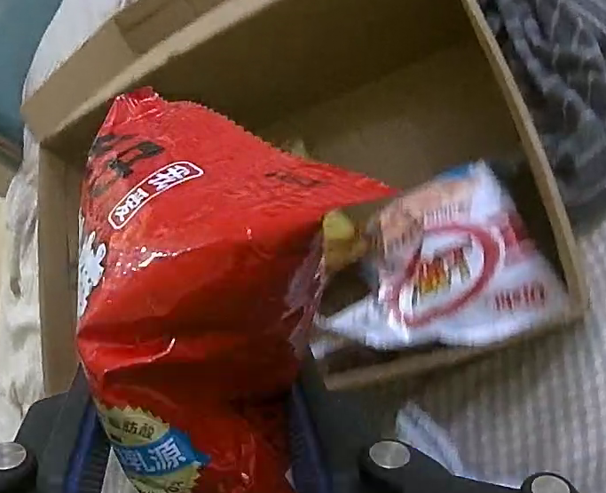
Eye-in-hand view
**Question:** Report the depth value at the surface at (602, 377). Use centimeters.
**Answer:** 21.3

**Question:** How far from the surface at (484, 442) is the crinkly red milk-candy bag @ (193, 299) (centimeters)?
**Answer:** 19.8

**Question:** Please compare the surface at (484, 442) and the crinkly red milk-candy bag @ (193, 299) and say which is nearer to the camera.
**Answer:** crinkly red milk-candy bag @ (193, 299)

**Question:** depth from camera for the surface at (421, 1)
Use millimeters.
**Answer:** 263

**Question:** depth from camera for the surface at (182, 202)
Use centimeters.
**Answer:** 8.7

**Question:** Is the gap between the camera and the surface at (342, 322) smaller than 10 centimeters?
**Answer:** No

